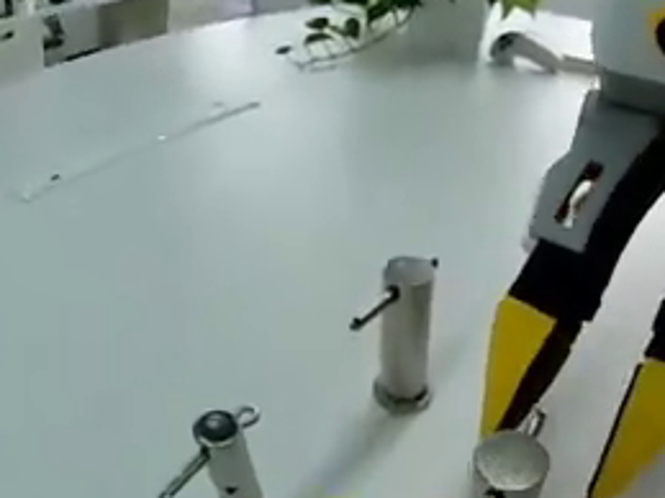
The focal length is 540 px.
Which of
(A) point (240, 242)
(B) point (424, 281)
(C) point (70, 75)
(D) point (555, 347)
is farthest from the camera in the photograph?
(C) point (70, 75)

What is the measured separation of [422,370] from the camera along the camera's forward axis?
0.217 m

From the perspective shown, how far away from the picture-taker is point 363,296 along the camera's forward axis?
296mm

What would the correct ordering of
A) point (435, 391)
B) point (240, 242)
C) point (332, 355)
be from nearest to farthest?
point (435, 391), point (332, 355), point (240, 242)

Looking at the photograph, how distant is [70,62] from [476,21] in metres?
0.759

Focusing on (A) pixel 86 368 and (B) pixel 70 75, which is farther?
(B) pixel 70 75

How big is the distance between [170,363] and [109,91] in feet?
1.923

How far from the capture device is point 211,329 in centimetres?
27.6

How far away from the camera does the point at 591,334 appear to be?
0.847 feet

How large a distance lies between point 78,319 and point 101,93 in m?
0.518

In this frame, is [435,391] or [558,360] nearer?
[558,360]

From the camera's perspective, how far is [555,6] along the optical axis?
223.1 cm

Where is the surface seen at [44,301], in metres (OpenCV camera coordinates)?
(-0.179, 0.028, 0.299)

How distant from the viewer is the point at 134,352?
26.1 centimetres

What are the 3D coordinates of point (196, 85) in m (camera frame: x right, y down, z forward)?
(-0.193, -0.213, 0.699)

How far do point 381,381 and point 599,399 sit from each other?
100mm

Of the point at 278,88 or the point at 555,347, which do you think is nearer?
the point at 555,347

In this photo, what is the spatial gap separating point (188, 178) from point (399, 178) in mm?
173

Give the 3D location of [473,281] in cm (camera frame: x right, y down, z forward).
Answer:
(8.1, 1.8, 30.6)

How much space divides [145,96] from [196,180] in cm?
31.0

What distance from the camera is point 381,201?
1.295ft

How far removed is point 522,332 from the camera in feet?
0.524

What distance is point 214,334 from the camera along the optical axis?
0.272m
